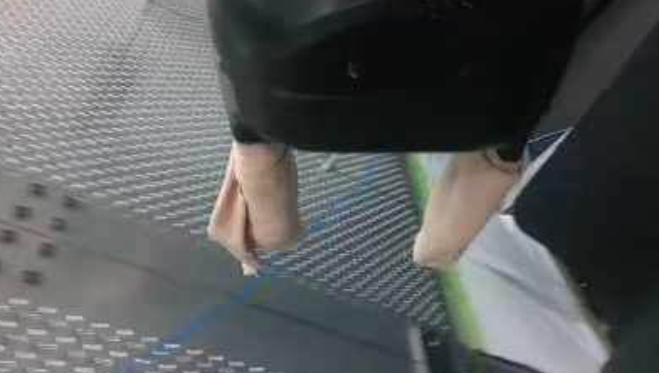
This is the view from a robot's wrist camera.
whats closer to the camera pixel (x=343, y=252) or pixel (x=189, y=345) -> pixel (x=189, y=345)
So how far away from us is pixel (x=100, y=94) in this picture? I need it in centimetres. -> 60.4
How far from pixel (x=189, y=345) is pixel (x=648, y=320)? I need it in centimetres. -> 93.0
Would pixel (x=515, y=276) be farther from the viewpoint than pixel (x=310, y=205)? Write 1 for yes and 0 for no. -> 1
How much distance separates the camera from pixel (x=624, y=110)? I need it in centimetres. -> 103.5
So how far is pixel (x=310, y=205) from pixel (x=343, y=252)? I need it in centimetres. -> 8.2
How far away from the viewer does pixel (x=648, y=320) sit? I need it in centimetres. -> 98.3
